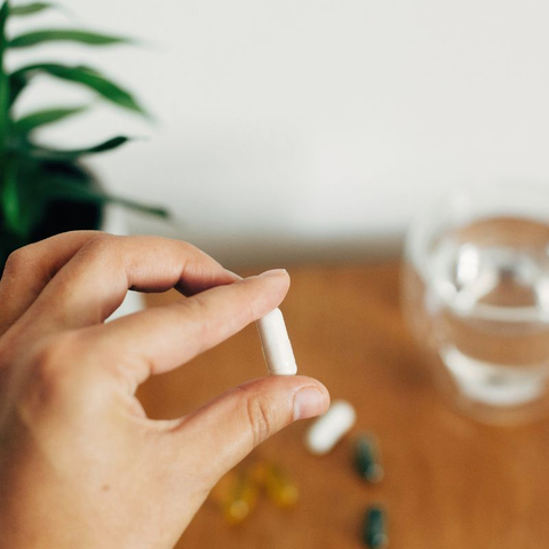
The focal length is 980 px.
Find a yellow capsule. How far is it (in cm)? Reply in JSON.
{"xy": [240, 499], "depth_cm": 36.7}
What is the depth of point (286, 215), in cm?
46.2
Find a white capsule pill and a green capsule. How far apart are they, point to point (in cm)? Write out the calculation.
White capsule pill: pixel (276, 344), depth ≈ 28.1 cm
Green capsule: pixel (368, 459), depth ≈ 37.7 cm
Difference in the image plane ≈ 6.3 cm
Depth difference = 37.7 - 28.1 = 9.6 cm
Straight-line distance = sqrt(difference in the image plane^2 + depth difference^2) = sqrt(6.3^2 + 9.6^2) = 11.5 cm
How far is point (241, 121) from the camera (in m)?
0.418
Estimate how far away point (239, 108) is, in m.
0.412
